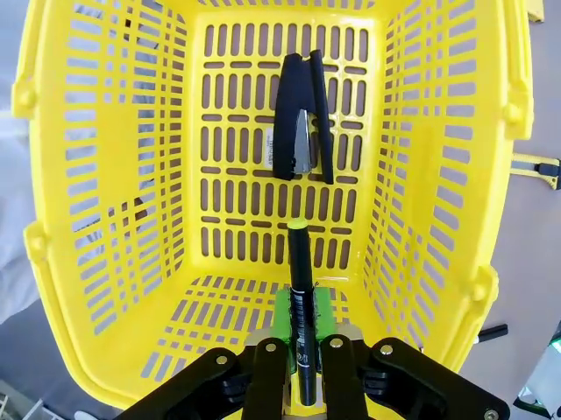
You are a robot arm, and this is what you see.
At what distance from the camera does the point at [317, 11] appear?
Maybe 25.7 cm.
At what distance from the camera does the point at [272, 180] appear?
Maybe 31.3 cm.
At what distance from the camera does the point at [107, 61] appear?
Maybe 17.8 cm.
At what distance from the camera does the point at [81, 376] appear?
Maybe 18.0 cm.
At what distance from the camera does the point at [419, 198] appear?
Maybe 19.8 cm.
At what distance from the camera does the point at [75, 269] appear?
Maybe 17.9 cm.
